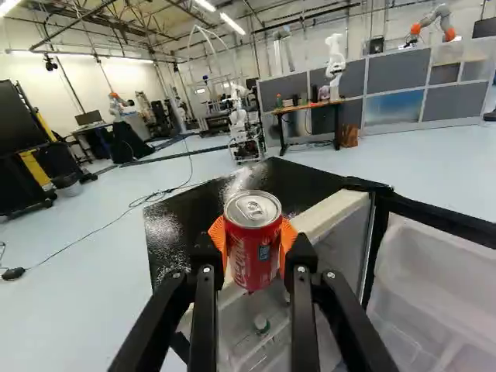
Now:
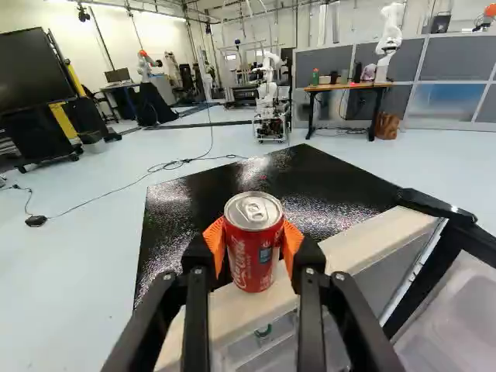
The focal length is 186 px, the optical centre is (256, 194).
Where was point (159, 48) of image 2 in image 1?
[129, 89]
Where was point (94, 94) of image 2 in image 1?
[65, 138]
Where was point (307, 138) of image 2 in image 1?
[281, 154]
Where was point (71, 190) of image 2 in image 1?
[49, 237]
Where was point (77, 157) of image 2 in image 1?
[50, 203]
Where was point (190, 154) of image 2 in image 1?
[171, 184]
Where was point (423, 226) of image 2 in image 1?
[358, 200]
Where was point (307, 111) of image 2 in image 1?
[277, 131]
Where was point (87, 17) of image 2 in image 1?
[55, 66]
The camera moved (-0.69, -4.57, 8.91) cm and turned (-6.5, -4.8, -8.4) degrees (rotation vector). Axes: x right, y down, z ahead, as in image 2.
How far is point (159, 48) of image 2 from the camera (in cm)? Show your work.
In image 1: (129, 89)
Lens distortion: small
With the camera's turn undone = (129, 89) rotated by (6.5, 4.8, 8.4) degrees = (160, 48)
Disparity in x = 160 − 159 = 1 px, too small to triangulate
Depth ≈ 626.4 cm
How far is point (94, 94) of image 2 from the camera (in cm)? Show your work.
In image 1: (65, 138)
Lens distortion: too large to triangulate
Depth ≈ 520.9 cm
